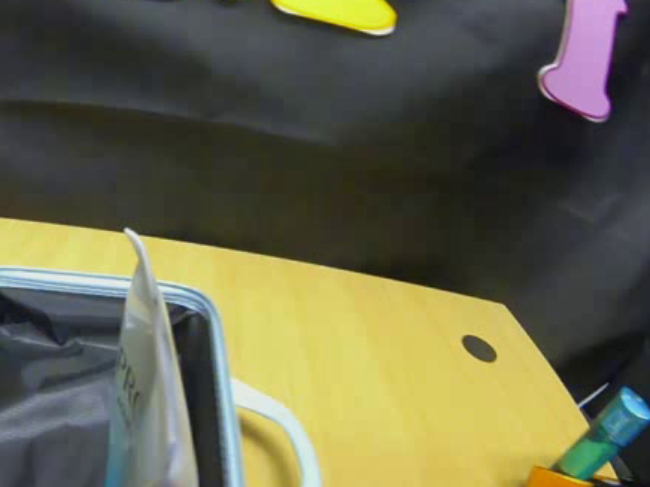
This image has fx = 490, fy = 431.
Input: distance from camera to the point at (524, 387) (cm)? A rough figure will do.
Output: 55
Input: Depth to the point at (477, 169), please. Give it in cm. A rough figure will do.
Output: 63
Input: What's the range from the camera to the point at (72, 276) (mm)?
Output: 345
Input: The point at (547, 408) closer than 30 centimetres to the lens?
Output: no
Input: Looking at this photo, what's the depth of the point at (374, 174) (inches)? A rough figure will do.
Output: 24
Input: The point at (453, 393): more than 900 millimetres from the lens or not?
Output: no
